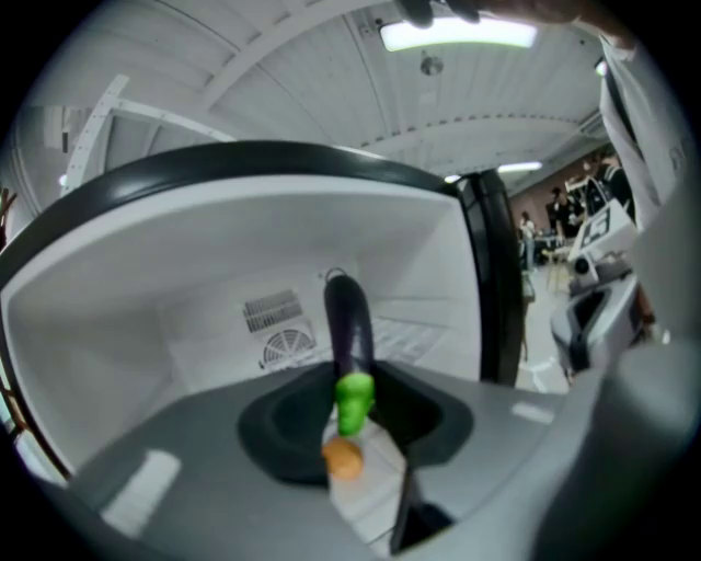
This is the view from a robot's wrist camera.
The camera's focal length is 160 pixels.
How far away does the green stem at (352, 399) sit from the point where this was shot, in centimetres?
8.8 centimetres.
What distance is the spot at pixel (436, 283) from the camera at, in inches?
7.7 inches.
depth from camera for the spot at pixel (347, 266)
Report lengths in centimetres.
31.3 centimetres.
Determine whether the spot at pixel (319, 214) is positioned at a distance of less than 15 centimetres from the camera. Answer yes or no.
Yes.
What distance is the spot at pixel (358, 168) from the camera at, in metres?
0.088 metres.
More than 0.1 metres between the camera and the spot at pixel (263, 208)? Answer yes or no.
No.
